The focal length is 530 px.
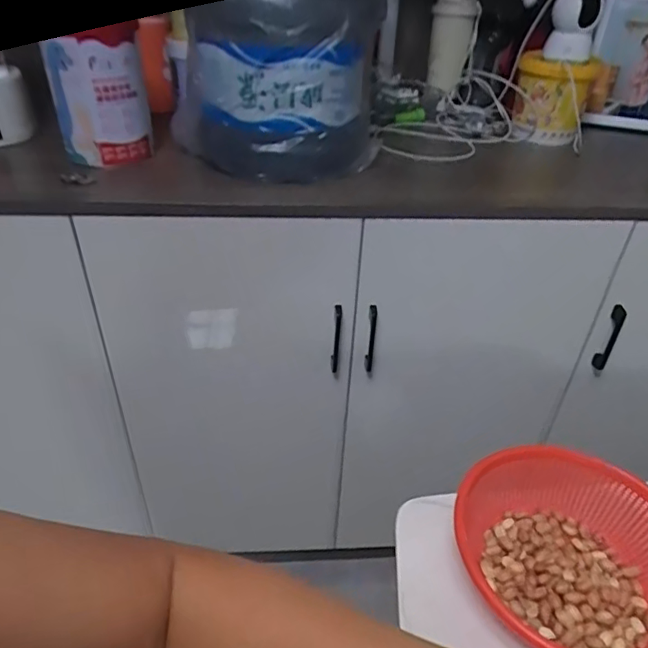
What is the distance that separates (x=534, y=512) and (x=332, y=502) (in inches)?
25.93

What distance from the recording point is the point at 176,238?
71.5 cm

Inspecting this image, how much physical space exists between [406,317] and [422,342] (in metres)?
0.056

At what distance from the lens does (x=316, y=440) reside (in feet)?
3.348

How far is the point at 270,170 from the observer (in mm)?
737

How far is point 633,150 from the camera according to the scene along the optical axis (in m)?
0.936

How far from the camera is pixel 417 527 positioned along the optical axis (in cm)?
47.0

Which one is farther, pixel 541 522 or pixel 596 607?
pixel 541 522

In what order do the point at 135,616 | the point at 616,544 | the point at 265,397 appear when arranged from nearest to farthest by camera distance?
the point at 135,616 < the point at 616,544 < the point at 265,397

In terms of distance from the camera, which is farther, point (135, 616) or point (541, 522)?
point (541, 522)

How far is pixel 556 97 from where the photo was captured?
88.3 cm

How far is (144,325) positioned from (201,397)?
19.9 centimetres

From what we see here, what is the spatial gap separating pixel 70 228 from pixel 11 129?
26.6 cm

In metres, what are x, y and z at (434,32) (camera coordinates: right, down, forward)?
(0.218, -0.575, 1.055)

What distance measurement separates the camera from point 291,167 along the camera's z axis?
29.12 inches

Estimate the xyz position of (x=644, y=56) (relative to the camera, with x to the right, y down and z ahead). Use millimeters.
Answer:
(587, -490, 980)

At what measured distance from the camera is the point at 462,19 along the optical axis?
1.030 metres

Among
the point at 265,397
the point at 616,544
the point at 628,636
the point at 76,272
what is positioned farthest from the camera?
the point at 265,397

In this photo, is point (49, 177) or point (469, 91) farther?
point (469, 91)

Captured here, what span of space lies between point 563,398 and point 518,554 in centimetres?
54.4

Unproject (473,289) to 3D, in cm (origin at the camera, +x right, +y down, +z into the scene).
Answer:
(21.9, -5.0, 78.4)

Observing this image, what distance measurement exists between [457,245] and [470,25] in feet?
1.871

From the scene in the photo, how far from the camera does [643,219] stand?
74.0 centimetres
